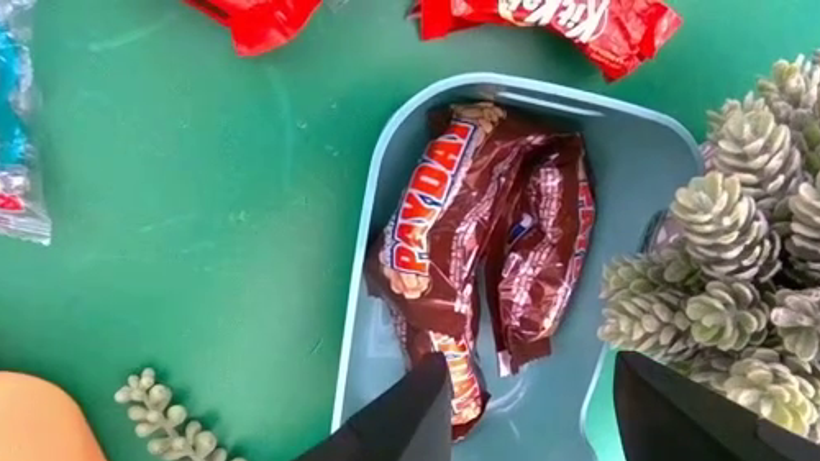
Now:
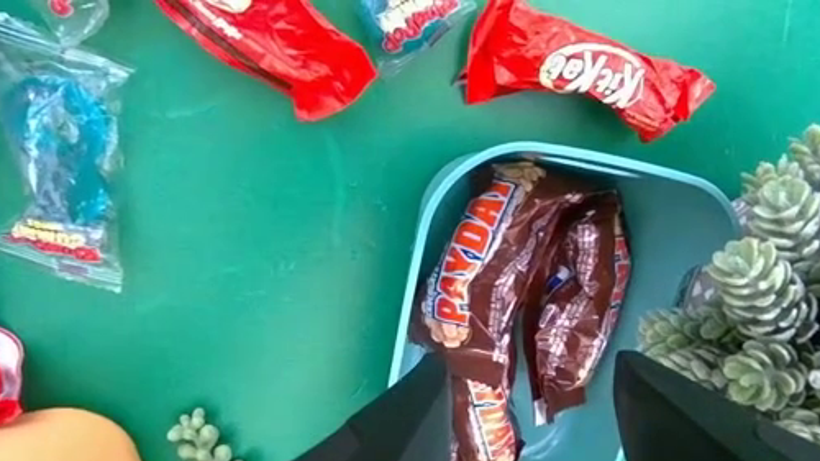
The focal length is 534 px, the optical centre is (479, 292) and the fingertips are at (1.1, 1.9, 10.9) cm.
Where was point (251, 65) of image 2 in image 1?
out of view
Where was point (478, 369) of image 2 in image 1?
[439, 321]
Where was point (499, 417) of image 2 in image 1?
[463, 369]
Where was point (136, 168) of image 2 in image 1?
[58, 106]
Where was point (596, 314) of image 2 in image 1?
[559, 261]
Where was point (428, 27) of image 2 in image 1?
out of view
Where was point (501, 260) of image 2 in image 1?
[461, 206]
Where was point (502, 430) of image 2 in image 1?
[467, 382]
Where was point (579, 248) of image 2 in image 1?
[542, 193]
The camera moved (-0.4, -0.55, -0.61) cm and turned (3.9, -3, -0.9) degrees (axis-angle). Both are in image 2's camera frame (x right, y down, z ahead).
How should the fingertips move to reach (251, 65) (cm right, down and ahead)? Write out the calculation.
In image 1: out of view, so can't triangulate
Depth ≈ 15.7 cm
Right of the camera ≈ -6.8 cm
Down from the camera ≈ -6.8 cm
Offset = (right, down, depth) - fingertips = (-6.8, -6.8, 15.7) - (1.1, 1.9, 10.9) = (-7.9, -8.7, 4.8) cm
If I closed now, would that point be between the fingertips? no
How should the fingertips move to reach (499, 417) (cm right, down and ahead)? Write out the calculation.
In image 1: (463, 369)
Lens distortion: small
With the camera's turn undone = (463, 369) rotated by (-3.9, 3, 0.9) degrees = (489, 406)
Parallax in y = 406 - 417 = -11 px
Pixels from centre = 406 - 292 = 114 px
Depth = (focal length * move down - pixels from centre * move ahead) / parallax = (534 * (-0.55) - 114 * (-0.61)) / (-11) = (-293.7 - (-69.54)) / (-11) = -224.16 / (-11) = 20.4 cm
Right of the camera = (x - centre x) * depth / focal length = (499 - 479) * 20.4 / 534 = 0.8 cm
Down from the camera = (y - centre y) * depth / focal length = (417 - 292) * 20.4 / 534 = 4.8 cm
Offset = (right, down, depth) - fingertips = (0.8, 4.8, 20.4) - (1.1, 1.9, 10.9) = (-0.3, 2.9, 9.5) cm
If I closed now, would that point be between the fingertips? no
